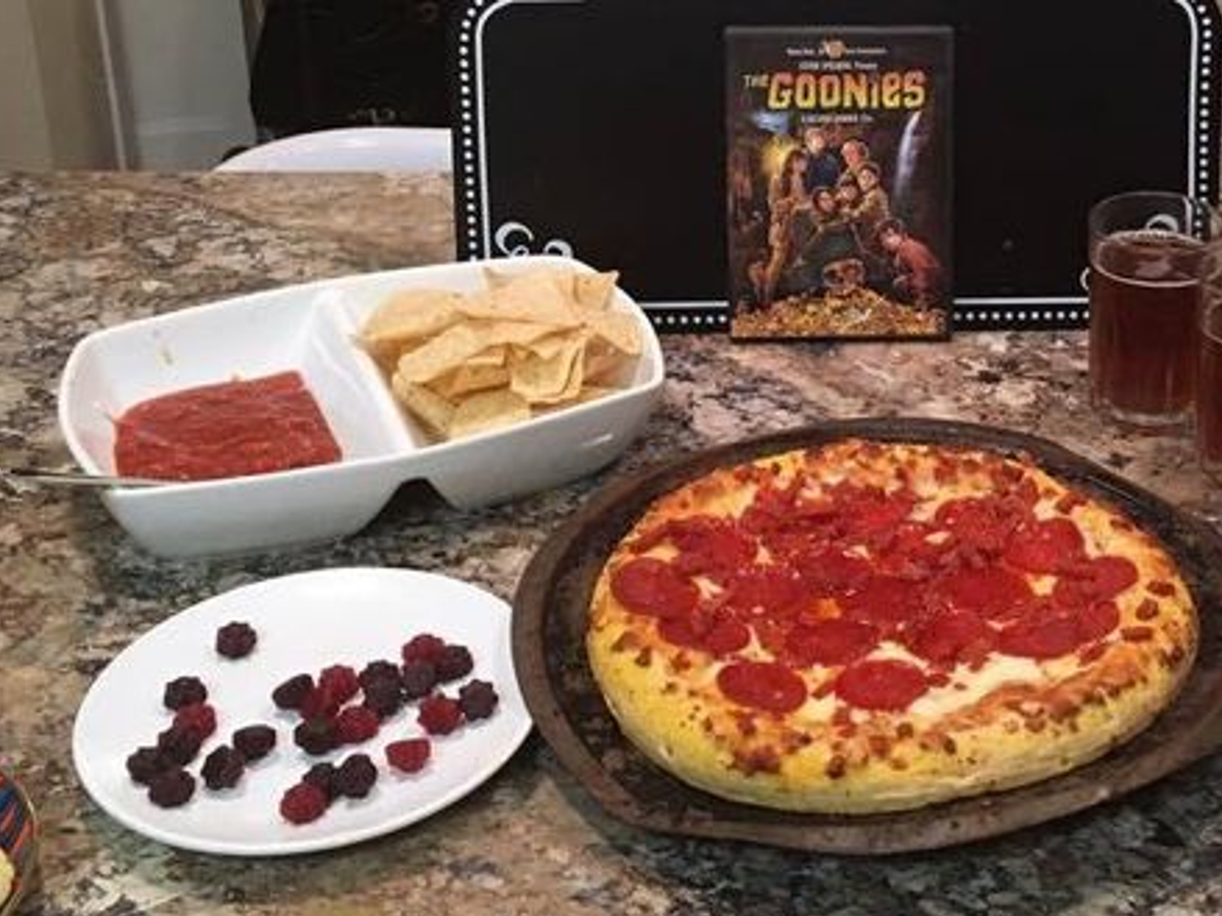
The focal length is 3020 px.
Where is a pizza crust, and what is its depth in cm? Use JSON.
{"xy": [917, 739], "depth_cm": 133.1}
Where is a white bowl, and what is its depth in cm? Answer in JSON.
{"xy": [346, 407], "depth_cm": 165.8}
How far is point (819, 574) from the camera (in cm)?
145.8
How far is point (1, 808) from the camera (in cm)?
133.6
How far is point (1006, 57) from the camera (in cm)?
176.1
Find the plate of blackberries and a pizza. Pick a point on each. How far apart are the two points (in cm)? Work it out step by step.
Plate of blackberries: pixel (304, 714), depth ≈ 141.8 cm
Pizza: pixel (883, 625), depth ≈ 142.7 cm
Offset across the image ≈ 27.5 cm
Depth offset = 142.7 − 141.8 = 0.9 cm
Distance = √(offset across the image² + depth offset²) = √(27.5² + 0.9²) = 27.5 cm
